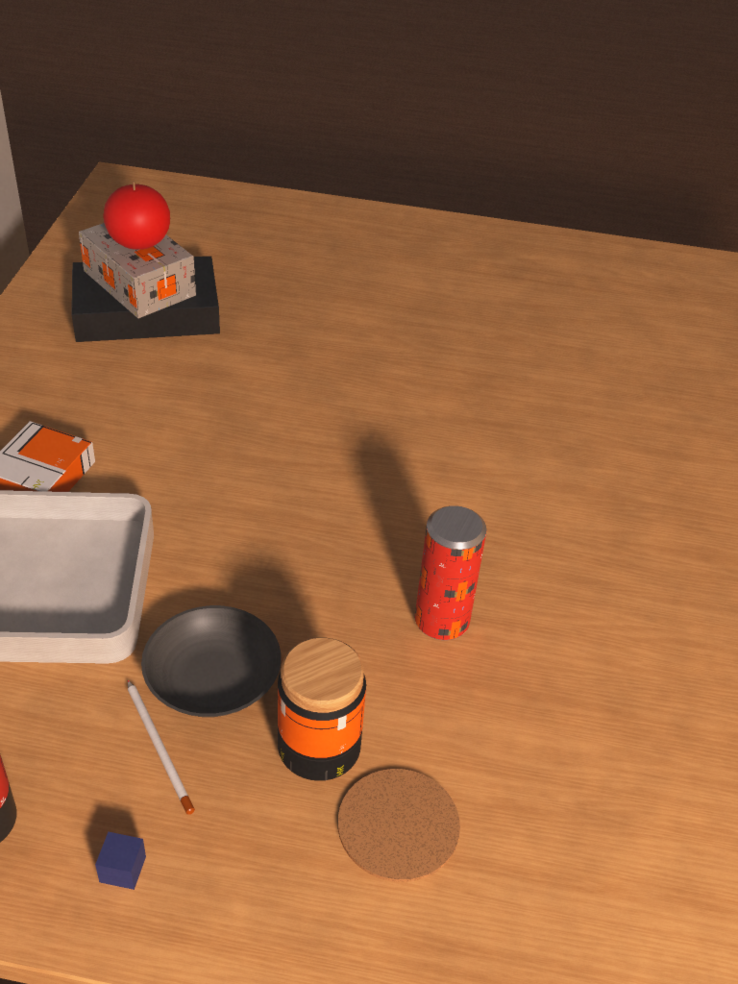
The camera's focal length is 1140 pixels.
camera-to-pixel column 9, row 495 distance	1.13 meters.
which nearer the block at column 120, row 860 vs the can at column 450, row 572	The block.
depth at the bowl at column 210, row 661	1.04 meters.
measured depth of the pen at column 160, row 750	0.96 meters.
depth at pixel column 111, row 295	1.37 meters.
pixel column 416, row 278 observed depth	1.51 meters.
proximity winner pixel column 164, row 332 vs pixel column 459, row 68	Pixel column 164, row 332.
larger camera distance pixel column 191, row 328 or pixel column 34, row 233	Pixel column 34, row 233.
